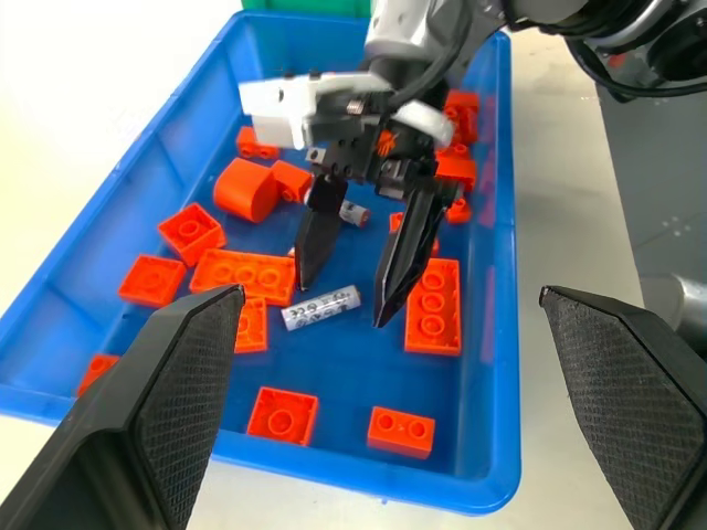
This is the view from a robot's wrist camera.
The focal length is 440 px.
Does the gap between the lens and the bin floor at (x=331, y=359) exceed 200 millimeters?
Yes.
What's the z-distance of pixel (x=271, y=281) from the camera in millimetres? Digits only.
259
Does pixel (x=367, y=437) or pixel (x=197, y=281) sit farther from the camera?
pixel (x=197, y=281)
